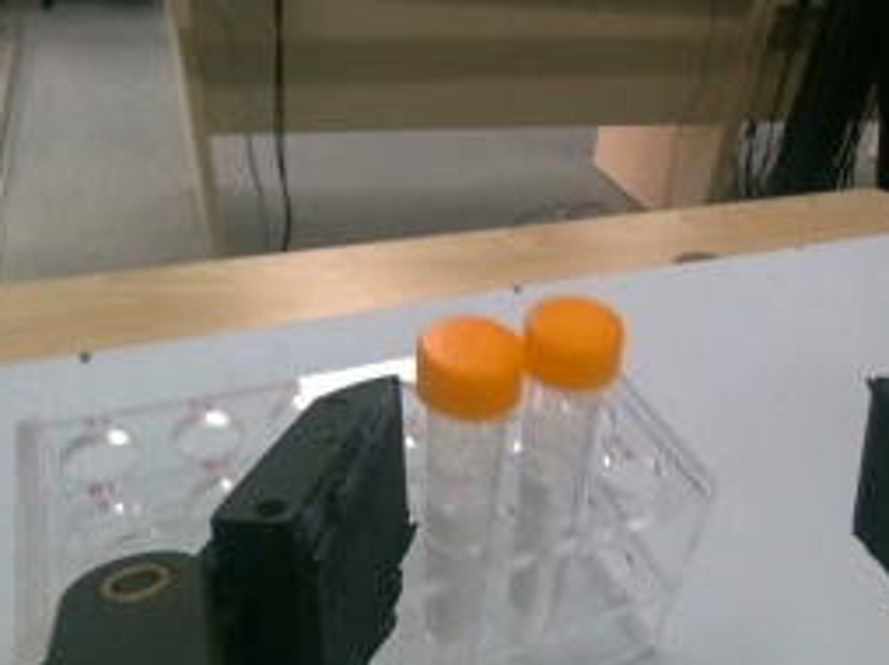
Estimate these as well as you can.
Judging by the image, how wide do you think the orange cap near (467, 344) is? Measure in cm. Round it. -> 2 centimeters
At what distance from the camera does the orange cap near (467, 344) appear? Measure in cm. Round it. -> 15 centimeters
